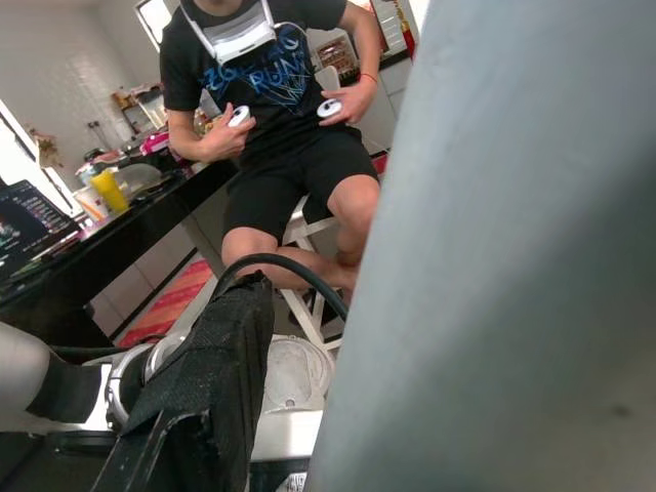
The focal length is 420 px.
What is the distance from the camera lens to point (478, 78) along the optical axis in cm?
6.7

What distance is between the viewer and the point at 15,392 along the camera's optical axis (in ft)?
0.906

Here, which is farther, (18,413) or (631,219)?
(18,413)

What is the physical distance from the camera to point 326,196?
1104 millimetres

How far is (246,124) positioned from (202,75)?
19.9 cm

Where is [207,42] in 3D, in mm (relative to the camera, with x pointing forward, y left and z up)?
(1059, 321, 504)

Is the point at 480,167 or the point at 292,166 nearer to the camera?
the point at 480,167

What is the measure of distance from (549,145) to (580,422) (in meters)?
0.038

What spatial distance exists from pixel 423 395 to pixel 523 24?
58 mm

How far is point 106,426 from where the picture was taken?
299 mm

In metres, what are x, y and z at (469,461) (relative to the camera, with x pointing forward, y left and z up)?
(0.050, -0.017, -0.027)

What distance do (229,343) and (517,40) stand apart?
70 mm

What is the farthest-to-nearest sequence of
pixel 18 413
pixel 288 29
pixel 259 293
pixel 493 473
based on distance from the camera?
pixel 288 29 → pixel 18 413 → pixel 259 293 → pixel 493 473

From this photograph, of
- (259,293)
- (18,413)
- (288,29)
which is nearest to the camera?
(259,293)

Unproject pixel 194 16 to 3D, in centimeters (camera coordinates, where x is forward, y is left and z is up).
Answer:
(105.6, 35.5, 56.8)

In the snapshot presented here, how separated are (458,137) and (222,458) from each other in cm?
6.4

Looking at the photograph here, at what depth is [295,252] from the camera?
113.1 cm

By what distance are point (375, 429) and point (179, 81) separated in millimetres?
1276

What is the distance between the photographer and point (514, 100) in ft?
0.209

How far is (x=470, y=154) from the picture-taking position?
0.209 ft

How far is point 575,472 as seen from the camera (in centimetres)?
5.4

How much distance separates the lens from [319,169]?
113.6cm

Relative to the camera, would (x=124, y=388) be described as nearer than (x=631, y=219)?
No
